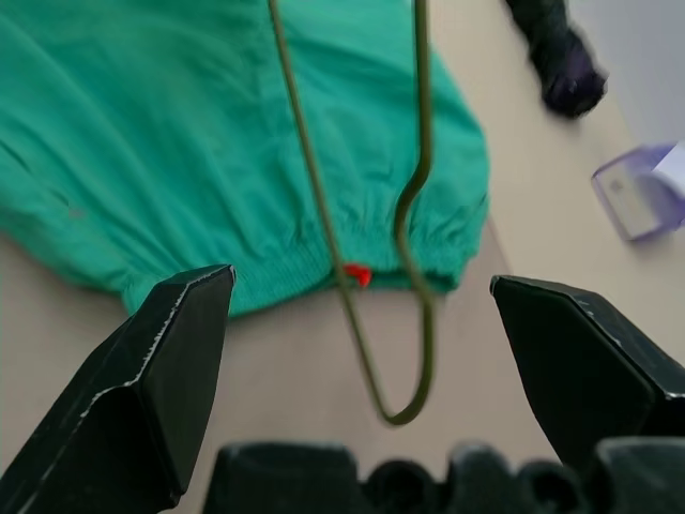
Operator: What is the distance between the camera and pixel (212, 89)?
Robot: 27.6 cm
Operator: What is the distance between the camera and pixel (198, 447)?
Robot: 7.3 cm
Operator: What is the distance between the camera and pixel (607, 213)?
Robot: 49.3 cm
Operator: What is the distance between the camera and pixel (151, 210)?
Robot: 21.6 cm
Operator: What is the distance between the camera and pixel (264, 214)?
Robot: 25.2 cm
